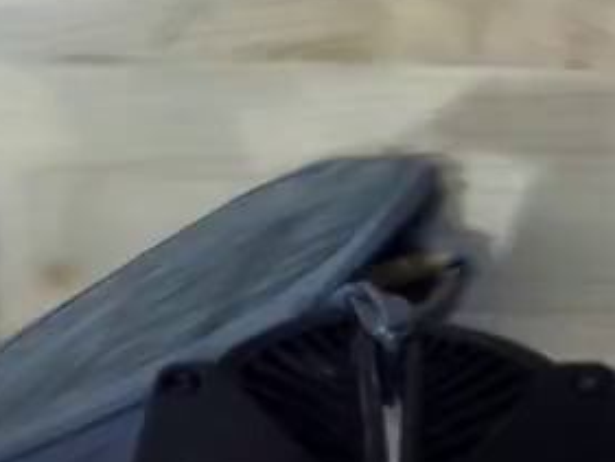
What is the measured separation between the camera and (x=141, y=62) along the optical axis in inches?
12.73

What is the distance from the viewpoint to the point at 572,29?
0.29 metres

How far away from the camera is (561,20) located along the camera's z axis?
291mm

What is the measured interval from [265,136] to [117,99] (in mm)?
62

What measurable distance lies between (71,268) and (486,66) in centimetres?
18.2

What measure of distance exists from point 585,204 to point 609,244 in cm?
1.7

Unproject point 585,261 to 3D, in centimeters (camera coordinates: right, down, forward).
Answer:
(10.4, 1.1, 29.1)

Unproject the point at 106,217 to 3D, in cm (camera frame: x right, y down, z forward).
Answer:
(-7.9, -0.5, 32.7)

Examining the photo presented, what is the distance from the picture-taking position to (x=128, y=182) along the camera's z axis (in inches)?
12.81

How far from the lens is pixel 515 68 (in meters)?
0.29

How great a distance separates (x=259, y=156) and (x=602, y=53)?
0.14m

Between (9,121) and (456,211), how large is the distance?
18.1cm

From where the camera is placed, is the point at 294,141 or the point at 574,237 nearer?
the point at 574,237

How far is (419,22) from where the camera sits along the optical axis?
0.30 meters

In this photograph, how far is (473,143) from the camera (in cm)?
29.8

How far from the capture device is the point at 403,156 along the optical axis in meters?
0.30

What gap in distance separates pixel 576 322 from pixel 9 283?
0.740 feet

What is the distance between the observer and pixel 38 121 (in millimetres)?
332

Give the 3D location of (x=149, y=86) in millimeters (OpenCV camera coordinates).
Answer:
(-61, -56, 323)
